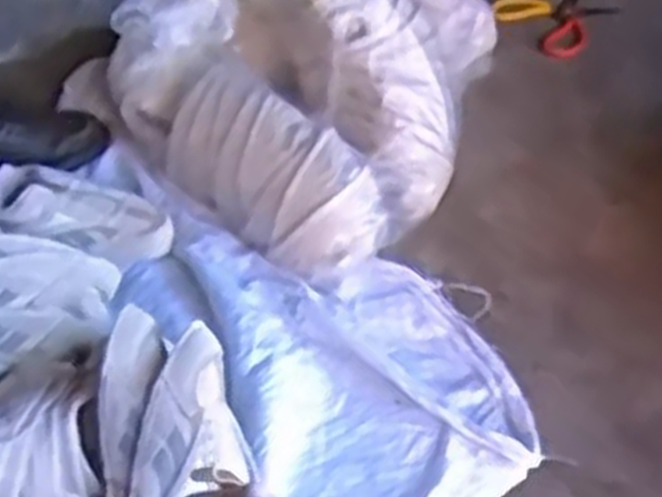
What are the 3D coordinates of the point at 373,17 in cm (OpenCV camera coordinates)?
(4.6, -25.2, 114.2)

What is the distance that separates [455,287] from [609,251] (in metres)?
0.21

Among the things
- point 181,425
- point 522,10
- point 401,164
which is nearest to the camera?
point 181,425

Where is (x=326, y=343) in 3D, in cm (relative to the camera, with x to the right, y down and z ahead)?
(-0.5, 9.8, 109.6)

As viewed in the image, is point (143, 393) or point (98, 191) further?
point (98, 191)

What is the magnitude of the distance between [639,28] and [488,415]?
2.299 ft

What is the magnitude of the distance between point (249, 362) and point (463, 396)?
8.54 inches

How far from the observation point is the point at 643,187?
4.229 feet

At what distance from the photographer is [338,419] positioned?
1042 millimetres

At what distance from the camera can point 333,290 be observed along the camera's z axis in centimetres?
112.1

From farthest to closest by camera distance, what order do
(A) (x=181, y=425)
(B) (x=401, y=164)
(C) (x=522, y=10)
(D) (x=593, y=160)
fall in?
(C) (x=522, y=10) → (D) (x=593, y=160) → (B) (x=401, y=164) → (A) (x=181, y=425)

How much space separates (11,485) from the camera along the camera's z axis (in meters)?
0.84

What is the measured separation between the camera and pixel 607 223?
125.2 cm

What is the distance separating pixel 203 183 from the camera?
1.15m

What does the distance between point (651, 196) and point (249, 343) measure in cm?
54.8

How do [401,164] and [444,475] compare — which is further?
[401,164]

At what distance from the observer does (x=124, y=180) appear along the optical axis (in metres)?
1.21

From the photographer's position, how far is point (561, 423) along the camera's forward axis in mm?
1051

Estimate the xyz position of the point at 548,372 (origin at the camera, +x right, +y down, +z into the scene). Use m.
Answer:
(0.224, 0.127, 1.092)

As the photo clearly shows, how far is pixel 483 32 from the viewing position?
131.0 centimetres

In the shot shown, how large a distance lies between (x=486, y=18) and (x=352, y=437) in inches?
22.76

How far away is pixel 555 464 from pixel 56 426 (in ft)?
1.54

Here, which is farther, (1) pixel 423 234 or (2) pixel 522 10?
(2) pixel 522 10
